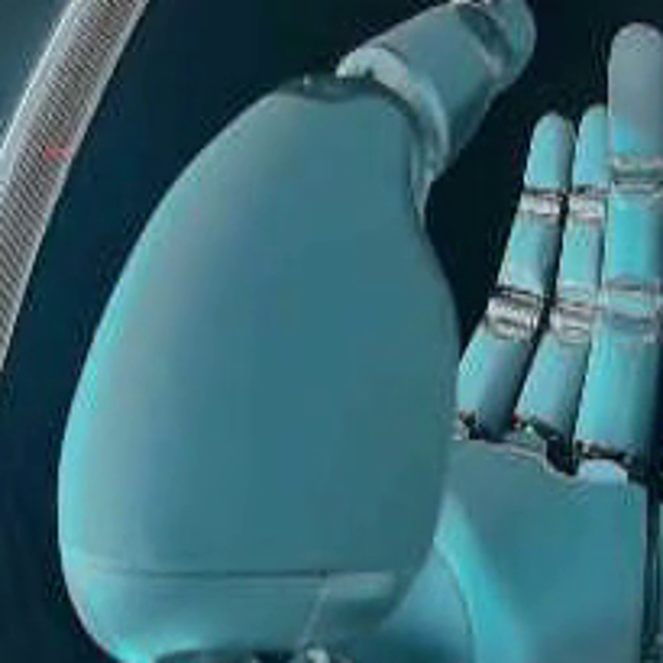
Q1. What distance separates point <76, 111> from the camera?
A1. The camera is separated from point <76, 111> by 1.24 metres.

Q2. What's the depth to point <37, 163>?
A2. The depth of point <37, 163> is 1.22 metres.

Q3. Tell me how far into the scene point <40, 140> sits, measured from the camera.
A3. Point <40, 140> is at a depth of 1.21 metres.

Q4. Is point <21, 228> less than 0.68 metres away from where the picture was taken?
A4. No.

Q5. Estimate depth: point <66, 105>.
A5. Point <66, 105> lies at roughly 1.22 metres from the camera.

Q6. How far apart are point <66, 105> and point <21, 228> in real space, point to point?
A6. Point <66, 105> and point <21, 228> are 0.35 metres apart.

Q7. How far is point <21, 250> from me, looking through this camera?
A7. The camera depth at point <21, 250> is 1.25 metres.

